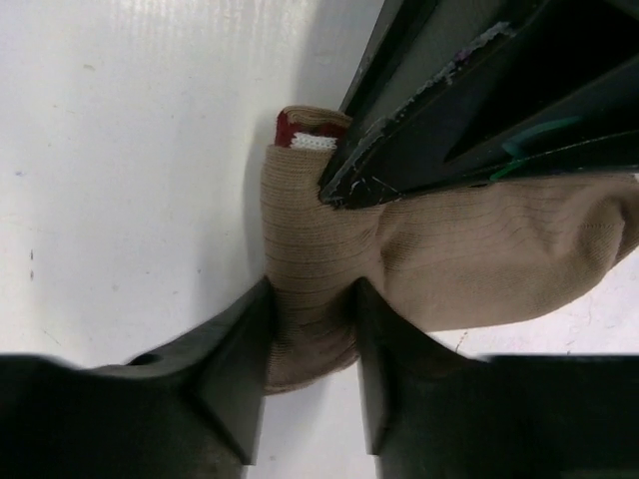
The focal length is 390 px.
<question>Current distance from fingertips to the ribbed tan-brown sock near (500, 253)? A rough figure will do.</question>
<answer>78 millimeters</answer>
